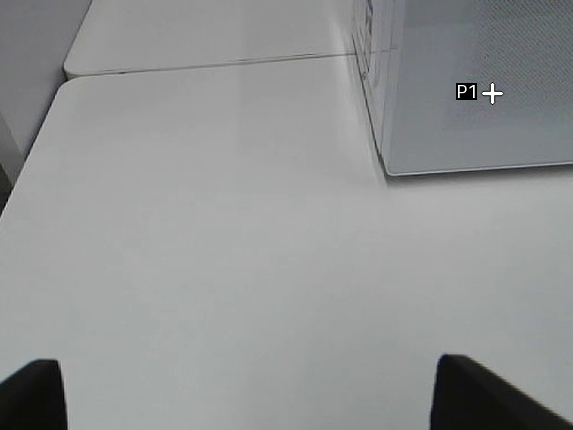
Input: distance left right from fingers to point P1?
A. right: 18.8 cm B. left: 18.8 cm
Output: A
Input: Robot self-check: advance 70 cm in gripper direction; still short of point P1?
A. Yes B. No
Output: B
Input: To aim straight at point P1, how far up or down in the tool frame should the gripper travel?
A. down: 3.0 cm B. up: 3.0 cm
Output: B
